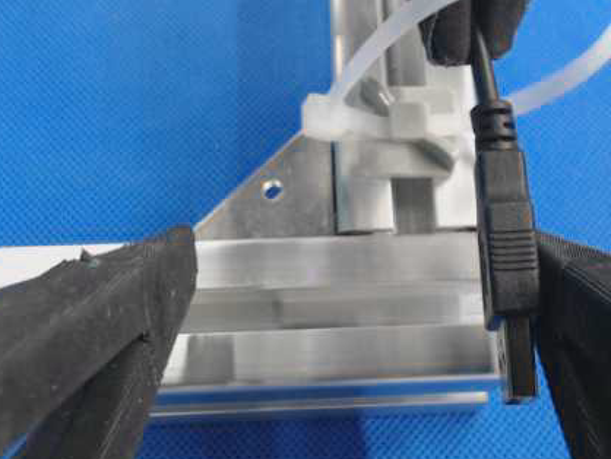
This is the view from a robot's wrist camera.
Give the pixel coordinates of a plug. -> (507, 239)
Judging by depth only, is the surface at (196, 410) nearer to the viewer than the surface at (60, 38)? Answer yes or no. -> yes
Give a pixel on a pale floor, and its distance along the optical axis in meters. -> no pale floor visible
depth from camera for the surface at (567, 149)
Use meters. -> 0.215
